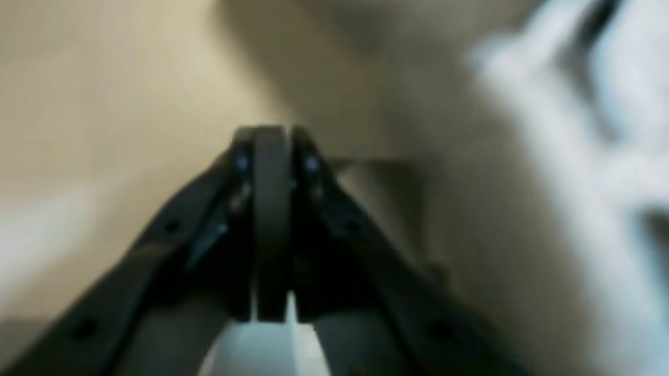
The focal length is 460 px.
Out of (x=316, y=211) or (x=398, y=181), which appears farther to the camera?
(x=398, y=181)

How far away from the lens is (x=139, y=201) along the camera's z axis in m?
0.11

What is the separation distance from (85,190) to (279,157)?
48 millimetres

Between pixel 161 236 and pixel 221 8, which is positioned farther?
pixel 221 8

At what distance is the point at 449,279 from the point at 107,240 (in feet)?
0.31

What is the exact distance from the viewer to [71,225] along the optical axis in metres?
0.10

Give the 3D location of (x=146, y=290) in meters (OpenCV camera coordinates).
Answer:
(-0.029, 0.016, 0.067)

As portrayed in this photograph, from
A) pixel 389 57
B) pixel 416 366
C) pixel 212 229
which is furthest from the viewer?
pixel 389 57

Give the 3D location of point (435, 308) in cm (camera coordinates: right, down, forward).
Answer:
(1.4, 1.7, 7.0)

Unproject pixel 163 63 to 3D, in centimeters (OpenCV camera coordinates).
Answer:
(-4.3, -3.1, 11.0)

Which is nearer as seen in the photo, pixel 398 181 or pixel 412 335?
pixel 412 335

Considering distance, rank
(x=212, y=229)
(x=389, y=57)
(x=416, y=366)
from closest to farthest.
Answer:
(x=416, y=366) → (x=212, y=229) → (x=389, y=57)

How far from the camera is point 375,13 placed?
129 mm

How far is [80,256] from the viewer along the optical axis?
10.3 centimetres

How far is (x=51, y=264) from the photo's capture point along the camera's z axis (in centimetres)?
10.1

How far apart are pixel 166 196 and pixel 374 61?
0.07 meters

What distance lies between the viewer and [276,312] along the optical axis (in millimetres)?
101

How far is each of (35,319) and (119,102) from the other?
0.06 m

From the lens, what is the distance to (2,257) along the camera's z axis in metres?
0.10

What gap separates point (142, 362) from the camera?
0.06 m

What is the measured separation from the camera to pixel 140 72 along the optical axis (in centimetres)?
10.8

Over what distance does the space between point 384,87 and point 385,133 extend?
13 millimetres
